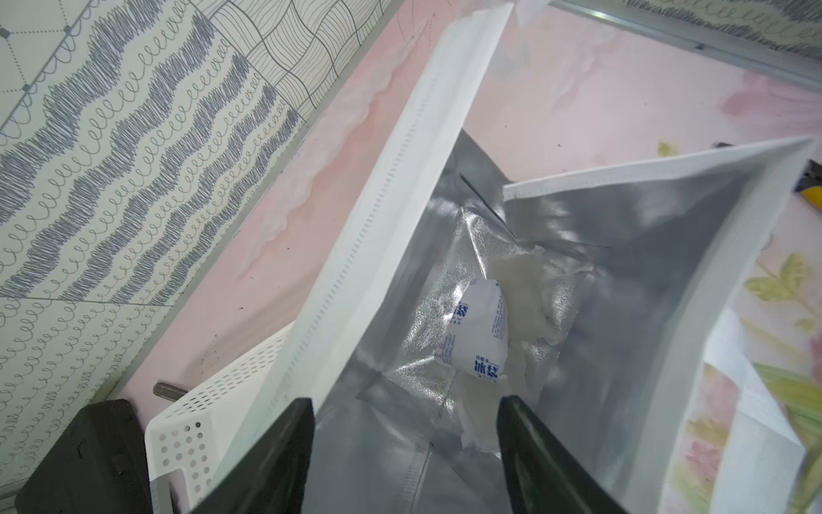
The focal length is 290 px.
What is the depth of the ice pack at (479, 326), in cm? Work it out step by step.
True size ≈ 6.1 cm
Edges: (452, 315), (507, 337)
Size in the image = √((507 - 452)² + (337 - 315)²) = 59 px
Depth = focal length × true size / size in the image = 290 × 6.1 / 59 = 30.0 cm
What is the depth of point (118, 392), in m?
0.535
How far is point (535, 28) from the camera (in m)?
0.418
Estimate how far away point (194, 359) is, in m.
0.482
